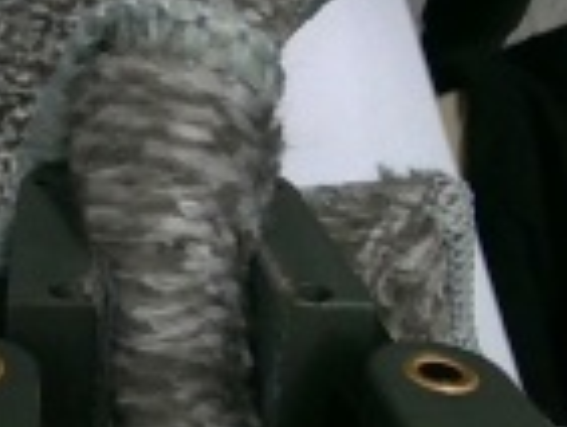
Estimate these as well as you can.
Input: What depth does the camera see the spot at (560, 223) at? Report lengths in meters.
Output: Depth: 0.384 m.
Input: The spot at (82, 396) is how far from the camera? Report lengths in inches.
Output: About 3.1 in from the camera.
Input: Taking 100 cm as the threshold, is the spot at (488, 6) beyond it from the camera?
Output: no
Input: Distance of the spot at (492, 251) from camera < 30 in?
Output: yes
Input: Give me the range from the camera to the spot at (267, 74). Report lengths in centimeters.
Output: About 9.4 cm from the camera.
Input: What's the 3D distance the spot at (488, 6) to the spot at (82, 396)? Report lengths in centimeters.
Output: roughly 50.3 cm
